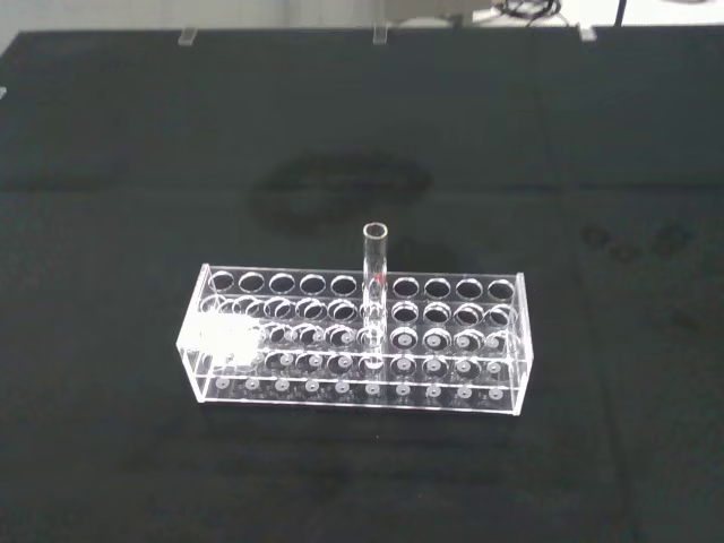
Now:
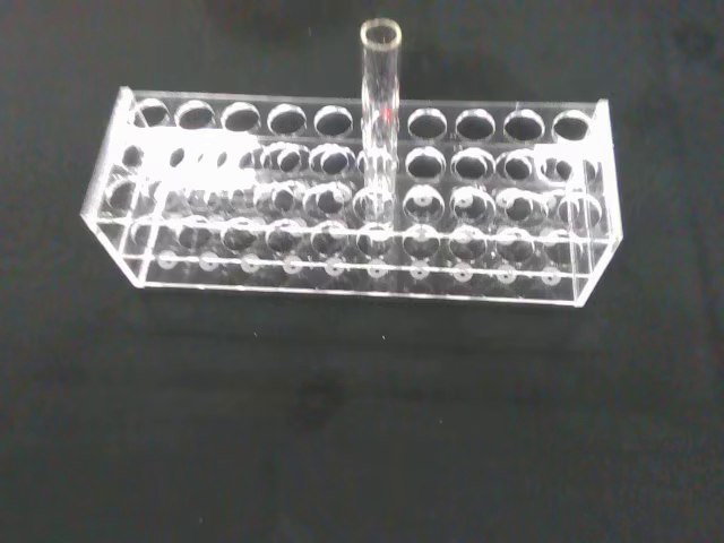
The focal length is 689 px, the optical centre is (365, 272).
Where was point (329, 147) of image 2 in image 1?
[341, 301]
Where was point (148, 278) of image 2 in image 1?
[207, 395]
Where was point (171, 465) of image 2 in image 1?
[223, 527]
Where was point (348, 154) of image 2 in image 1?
[353, 307]
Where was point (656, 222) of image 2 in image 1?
[571, 357]
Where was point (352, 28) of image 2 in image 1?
[355, 226]
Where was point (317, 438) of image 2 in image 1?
[329, 507]
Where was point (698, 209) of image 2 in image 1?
[600, 349]
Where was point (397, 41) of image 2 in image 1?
[385, 234]
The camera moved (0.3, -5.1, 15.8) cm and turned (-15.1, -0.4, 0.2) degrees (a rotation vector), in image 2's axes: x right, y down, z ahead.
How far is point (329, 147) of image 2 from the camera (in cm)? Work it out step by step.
Same point in image 1: (341, 301)
Lens distortion: small
Without the rotation = (341, 301) rotated by (15.1, 0.4, -0.2) degrees = (345, 117)
Parallax in y = 117 − 147 = -30 px
Pixels from centre = 117 − 272 = -155 px
Depth = (focal length × move down − pixels from centre × move ahead) / parallax = (689 × (-5.1) − (-155) × 15.8) / (-30) = (-3513.9 − (-2449)) / (-30) = -1064.9 / (-30) = 35.5 cm
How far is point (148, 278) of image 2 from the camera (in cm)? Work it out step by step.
Same point in image 1: (207, 395)
Lens distortion: small
Without the rotation = (207, 395) rotated by (15.1, 0.4, -0.2) degrees = (214, 212)
Parallax in x = 214 − 148 = 66 px
Pixels from centre = 214 − 365 = -151 px
Depth = (focal length × move right − pixels from centre × move ahead) / parallax = (689 × 0.3 − (-151) × 15.8) / 66 = (206.7 − (-2385.8)) / 66 = 2592.5 / 66 = 39.3 cm
